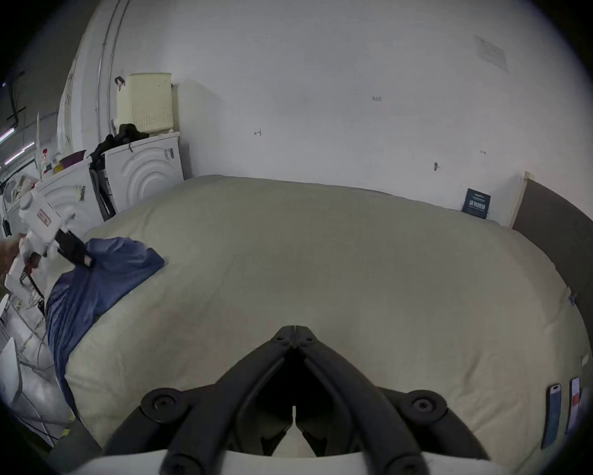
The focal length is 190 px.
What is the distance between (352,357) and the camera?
20.9cm

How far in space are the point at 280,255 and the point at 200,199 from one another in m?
0.54

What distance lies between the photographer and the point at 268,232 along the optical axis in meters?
0.49

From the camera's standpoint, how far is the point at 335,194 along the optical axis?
0.80 meters

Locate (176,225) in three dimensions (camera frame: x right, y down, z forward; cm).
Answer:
(-38.2, -4.0, 52.7)

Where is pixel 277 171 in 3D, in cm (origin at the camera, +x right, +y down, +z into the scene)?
(-11.0, -39.1, 106.8)

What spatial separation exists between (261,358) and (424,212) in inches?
32.54

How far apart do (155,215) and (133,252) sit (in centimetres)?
27.8

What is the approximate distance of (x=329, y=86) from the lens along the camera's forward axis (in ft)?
2.43

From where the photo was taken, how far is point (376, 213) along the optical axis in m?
0.63

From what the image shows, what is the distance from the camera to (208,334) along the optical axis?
23.4cm

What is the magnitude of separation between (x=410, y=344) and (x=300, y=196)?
25.47 inches

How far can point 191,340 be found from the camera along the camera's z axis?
0.22m

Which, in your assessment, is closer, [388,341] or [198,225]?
[388,341]

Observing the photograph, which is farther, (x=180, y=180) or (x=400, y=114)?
(x=180, y=180)

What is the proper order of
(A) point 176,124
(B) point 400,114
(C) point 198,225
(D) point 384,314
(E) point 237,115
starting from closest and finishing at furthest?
(D) point 384,314
(C) point 198,225
(B) point 400,114
(E) point 237,115
(A) point 176,124

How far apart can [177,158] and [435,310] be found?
153.1cm

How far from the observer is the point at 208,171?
124.6cm

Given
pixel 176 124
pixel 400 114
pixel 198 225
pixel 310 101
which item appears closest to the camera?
pixel 198 225

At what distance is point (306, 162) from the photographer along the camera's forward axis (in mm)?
986

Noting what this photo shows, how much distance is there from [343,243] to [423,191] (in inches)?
28.21

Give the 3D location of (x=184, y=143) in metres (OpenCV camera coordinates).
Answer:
(-0.868, -0.739, 1.189)
